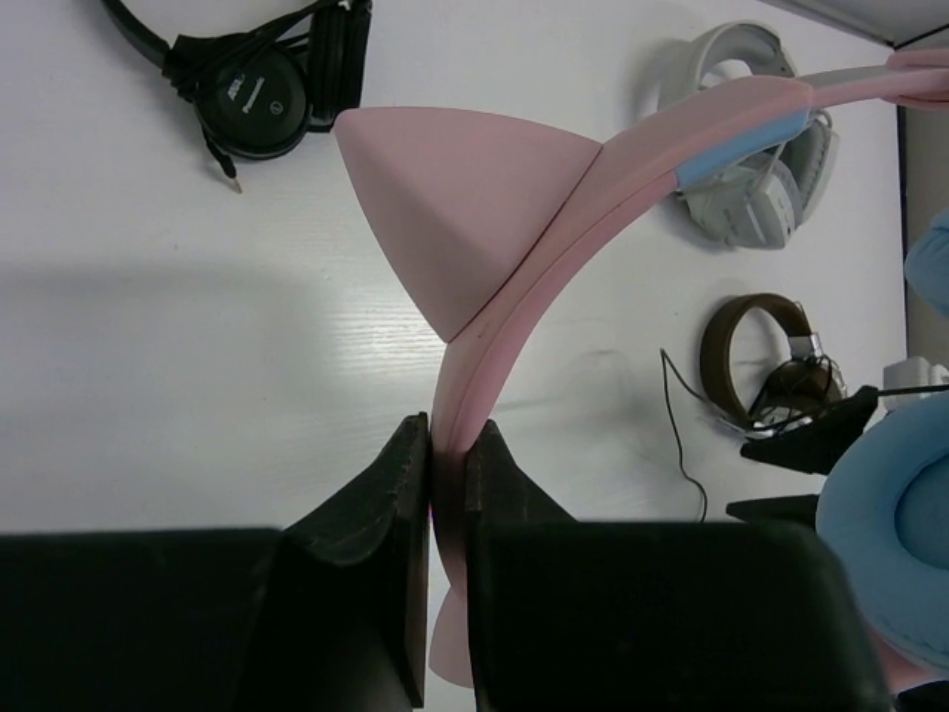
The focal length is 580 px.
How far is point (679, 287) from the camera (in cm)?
57.3
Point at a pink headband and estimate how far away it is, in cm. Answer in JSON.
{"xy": [490, 208], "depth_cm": 10.4}
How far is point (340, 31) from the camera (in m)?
0.334
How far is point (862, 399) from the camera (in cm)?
44.3
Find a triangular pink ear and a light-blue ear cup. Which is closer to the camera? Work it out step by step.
Triangular pink ear: at (460, 189), depth ≈ 10.5 cm
Light-blue ear cup: at (884, 497), depth ≈ 16.6 cm
Comparison: 10.5 < 16.6
Closer to the camera: triangular pink ear
